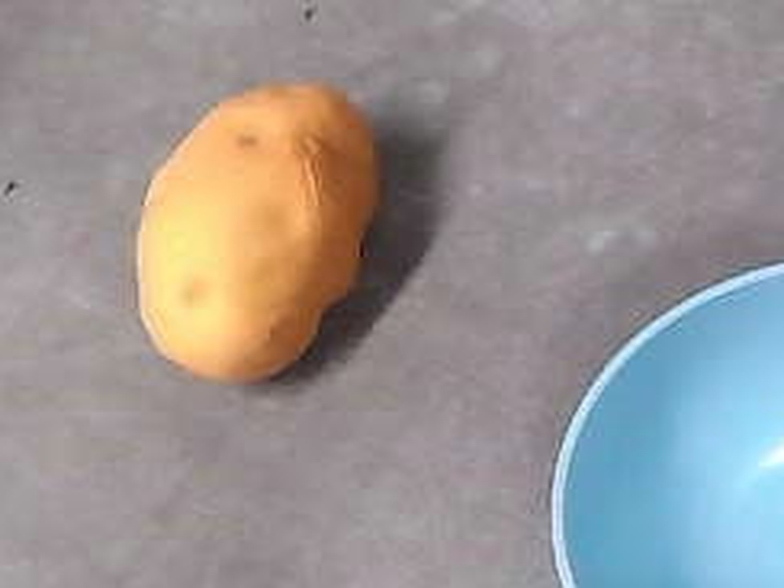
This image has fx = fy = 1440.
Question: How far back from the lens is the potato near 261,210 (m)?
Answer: Roughly 0.408 metres.

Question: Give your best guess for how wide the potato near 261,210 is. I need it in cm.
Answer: Around 6.6 centimetres across.

